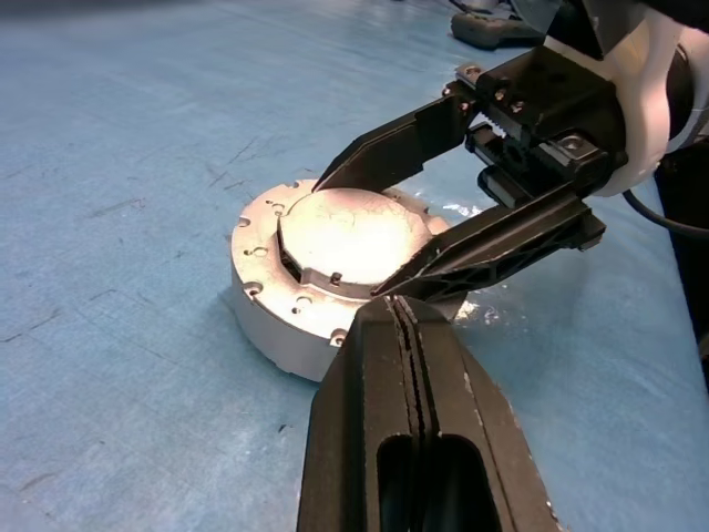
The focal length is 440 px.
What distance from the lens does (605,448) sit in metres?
0.164

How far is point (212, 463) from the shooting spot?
135mm

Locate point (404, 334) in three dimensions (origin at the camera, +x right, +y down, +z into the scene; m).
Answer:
(0.009, 0.012, 0.081)

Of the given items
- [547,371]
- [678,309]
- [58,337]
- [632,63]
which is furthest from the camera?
[678,309]

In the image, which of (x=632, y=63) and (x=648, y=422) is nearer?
(x=632, y=63)

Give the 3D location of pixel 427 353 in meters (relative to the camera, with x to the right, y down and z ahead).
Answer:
(0.012, 0.014, 0.074)

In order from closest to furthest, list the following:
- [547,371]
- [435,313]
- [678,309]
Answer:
[435,313]
[547,371]
[678,309]

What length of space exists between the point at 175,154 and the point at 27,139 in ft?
0.273

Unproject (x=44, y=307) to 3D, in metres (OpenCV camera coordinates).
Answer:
(-0.120, 0.014, 0.168)

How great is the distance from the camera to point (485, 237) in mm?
139

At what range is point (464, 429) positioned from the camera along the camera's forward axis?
0.062 m

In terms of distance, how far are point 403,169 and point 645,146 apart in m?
0.087

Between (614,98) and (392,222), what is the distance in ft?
0.283

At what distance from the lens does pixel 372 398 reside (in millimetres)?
66

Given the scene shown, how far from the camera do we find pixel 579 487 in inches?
5.94

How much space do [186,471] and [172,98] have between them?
0.289m

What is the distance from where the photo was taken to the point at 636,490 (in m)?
0.154

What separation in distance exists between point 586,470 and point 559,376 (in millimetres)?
41

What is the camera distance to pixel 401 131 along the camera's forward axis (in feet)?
0.578

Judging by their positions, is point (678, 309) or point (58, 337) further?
point (678, 309)

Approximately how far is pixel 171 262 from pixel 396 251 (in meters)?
0.107

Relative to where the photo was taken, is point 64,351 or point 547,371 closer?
point 64,351

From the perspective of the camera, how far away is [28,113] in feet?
0.905
